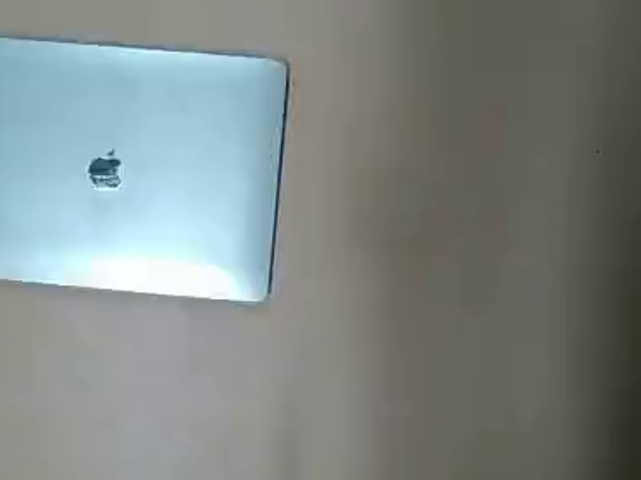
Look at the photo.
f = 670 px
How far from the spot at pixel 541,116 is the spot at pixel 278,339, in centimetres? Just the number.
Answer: 30.6
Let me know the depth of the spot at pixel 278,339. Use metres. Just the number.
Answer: 0.605
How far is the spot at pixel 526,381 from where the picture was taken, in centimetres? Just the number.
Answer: 62.2
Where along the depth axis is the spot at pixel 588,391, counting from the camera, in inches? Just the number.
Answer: 24.6
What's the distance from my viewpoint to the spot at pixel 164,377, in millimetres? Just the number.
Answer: 599
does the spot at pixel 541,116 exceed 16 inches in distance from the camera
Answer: Yes
